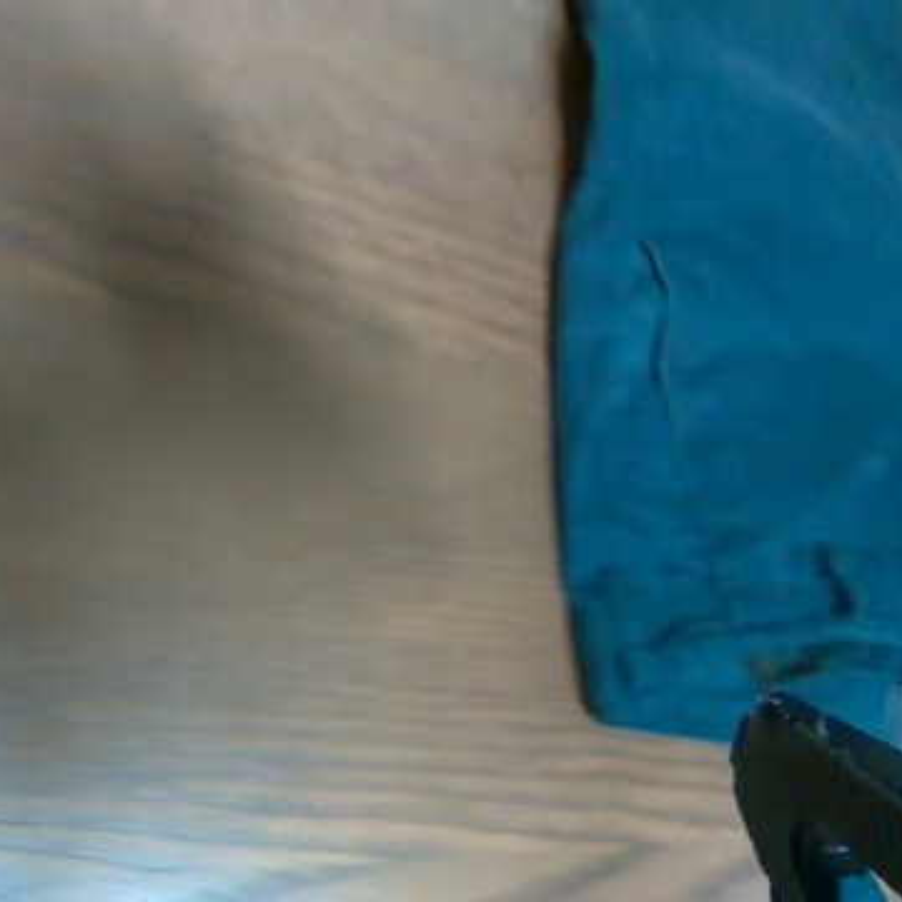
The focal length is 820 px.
Q: how much further forward from the jaw tips to the navy fabric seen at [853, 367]
Measure in inches. No need to be exact.
A: 12 inches
Q: What's the left-right separation from the fingertips to the navy fabric, in inches? No need to be exact.
A: Right 10 inches
